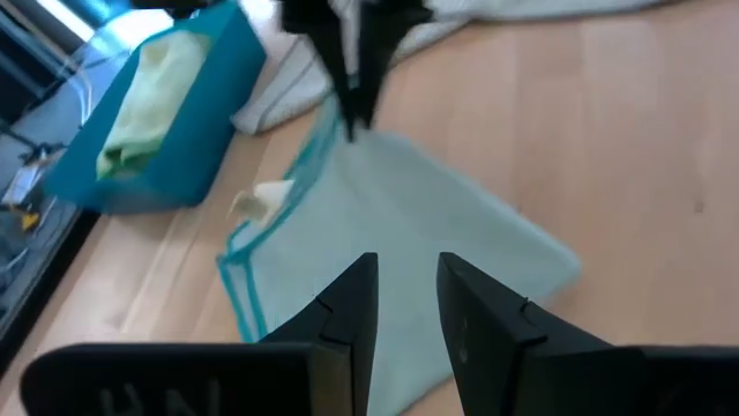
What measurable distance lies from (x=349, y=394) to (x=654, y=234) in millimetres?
197

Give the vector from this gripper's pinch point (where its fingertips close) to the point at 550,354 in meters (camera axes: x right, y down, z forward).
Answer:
(0.017, 0.003, -0.053)

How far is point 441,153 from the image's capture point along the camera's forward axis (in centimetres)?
27.7

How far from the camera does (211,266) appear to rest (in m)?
0.320

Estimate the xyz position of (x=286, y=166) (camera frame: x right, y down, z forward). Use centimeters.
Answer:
(-7.9, -4.1, 34.6)

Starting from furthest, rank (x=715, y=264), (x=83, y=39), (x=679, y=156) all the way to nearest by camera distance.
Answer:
(x=83, y=39)
(x=679, y=156)
(x=715, y=264)

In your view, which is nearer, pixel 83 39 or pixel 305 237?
pixel 305 237

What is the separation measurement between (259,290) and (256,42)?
32.6cm

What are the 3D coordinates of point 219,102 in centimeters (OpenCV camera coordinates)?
(-16.3, -11.7, 39.6)

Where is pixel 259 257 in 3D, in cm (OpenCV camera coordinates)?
(-9.2, 3.7, 30.2)

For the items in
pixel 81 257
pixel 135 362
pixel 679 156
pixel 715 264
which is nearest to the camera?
pixel 135 362

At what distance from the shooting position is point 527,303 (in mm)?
76

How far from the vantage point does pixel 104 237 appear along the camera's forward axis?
42.0cm

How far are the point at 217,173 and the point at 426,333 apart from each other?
0.281 m

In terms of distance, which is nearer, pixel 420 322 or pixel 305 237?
pixel 420 322

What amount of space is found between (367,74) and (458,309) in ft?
0.468

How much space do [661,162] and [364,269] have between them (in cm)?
20.5

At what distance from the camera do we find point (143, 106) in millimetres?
385

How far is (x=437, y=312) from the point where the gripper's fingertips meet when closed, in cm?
11.9

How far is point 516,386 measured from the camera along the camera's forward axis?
6.3 cm

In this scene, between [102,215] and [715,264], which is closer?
[715,264]

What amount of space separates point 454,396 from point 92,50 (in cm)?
485.3

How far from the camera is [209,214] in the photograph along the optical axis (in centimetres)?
35.9

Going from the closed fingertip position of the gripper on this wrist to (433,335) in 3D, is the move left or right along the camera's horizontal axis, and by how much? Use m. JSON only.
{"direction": "right", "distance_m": 0.025}

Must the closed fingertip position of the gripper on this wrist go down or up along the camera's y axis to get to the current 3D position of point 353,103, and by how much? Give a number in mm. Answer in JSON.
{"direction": "up", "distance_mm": 77}

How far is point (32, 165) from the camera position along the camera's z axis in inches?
105.91

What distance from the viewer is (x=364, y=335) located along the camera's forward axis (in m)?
0.074
